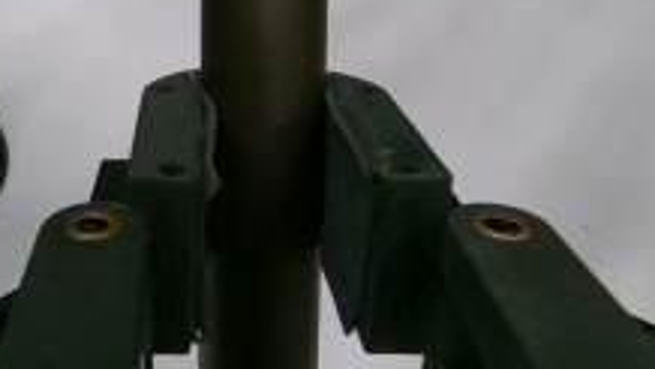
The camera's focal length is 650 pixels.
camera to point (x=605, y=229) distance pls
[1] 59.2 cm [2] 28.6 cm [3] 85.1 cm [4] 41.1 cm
2
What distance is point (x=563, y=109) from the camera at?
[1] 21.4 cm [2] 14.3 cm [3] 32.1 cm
3
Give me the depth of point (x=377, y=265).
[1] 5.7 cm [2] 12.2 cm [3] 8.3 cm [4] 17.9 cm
3
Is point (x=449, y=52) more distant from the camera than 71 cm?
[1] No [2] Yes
1
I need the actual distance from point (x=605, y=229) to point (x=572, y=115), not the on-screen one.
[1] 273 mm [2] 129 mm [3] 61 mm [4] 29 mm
3
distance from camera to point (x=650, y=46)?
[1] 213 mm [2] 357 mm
2
